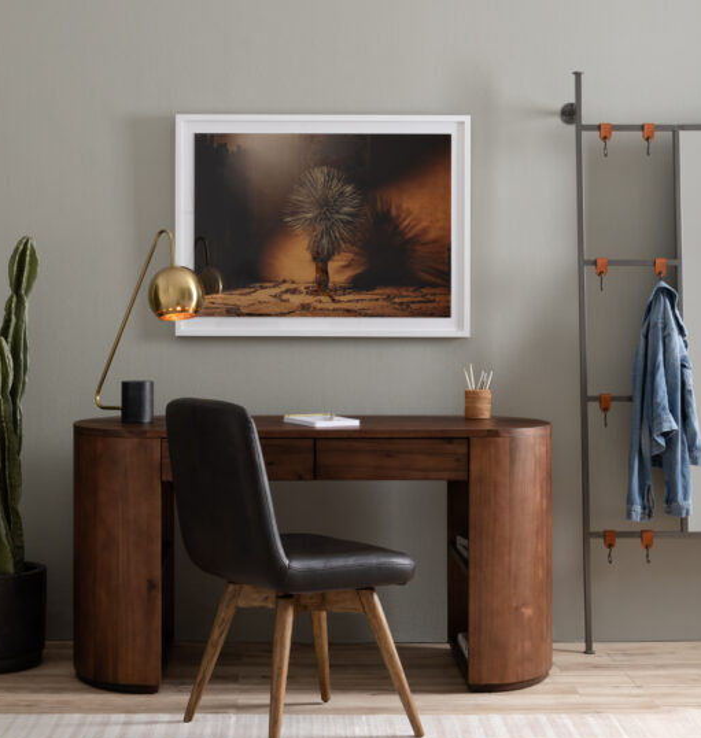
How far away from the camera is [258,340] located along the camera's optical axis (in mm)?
3303

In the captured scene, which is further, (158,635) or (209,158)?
(209,158)

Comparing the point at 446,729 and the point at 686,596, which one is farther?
the point at 686,596

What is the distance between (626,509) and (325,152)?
5.24ft

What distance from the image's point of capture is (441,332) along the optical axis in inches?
130

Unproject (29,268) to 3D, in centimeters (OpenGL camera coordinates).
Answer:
(-101, 32, -299)

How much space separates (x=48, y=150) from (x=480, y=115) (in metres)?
1.49

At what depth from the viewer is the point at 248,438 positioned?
2246mm

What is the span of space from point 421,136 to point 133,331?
1200mm

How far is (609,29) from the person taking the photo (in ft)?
10.9

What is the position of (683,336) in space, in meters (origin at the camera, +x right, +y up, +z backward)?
(1.10, 0.11, -3.18)

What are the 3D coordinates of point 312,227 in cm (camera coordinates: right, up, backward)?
(-13, 49, -329)

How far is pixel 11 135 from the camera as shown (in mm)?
3256

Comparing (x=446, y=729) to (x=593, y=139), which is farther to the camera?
(x=593, y=139)

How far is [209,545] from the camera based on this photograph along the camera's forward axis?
2397 mm

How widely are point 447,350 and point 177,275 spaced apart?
40.1 inches

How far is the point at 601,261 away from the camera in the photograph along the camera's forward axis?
3.22m

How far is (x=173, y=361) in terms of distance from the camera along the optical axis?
3.29m

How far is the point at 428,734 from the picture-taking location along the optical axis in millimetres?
2447

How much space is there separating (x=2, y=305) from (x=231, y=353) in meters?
0.81

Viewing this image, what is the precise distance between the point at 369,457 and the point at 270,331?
2.38 feet
